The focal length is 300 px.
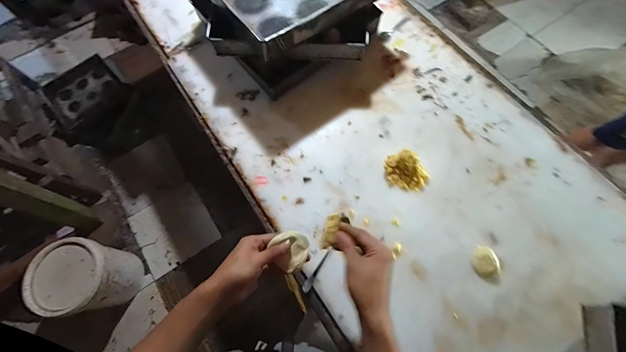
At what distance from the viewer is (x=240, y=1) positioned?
0.778 m

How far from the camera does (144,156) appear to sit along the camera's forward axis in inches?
76.78

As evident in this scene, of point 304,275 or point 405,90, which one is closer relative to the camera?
point 304,275

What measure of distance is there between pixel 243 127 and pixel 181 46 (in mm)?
354

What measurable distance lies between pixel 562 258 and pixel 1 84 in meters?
3.088

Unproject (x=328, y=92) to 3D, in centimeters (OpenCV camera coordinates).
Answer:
(4.3, -23.0, 82.4)

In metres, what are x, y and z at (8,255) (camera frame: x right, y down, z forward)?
(-1.689, 0.439, 1.649)

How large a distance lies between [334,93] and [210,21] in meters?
0.373

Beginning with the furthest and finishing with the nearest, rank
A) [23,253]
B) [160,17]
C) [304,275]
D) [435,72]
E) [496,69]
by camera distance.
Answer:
[496,69]
[23,253]
[160,17]
[435,72]
[304,275]

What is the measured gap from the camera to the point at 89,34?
222.0cm

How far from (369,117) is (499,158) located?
0.339 meters

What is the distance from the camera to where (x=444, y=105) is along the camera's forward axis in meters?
0.822

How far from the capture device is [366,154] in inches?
30.26

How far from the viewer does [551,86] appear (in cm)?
191.6

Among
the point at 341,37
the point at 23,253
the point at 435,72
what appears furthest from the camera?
the point at 23,253

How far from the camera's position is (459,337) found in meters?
0.605

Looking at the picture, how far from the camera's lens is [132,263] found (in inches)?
59.17

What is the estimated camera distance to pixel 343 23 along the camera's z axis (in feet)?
2.451

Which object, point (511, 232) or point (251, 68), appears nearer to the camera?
point (511, 232)

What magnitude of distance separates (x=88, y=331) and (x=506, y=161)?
2.097m

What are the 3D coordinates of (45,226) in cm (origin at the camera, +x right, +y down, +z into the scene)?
(-154.5, 29.3, 171.8)

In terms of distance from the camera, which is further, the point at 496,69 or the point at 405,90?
the point at 496,69

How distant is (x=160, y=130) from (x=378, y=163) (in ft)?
5.626
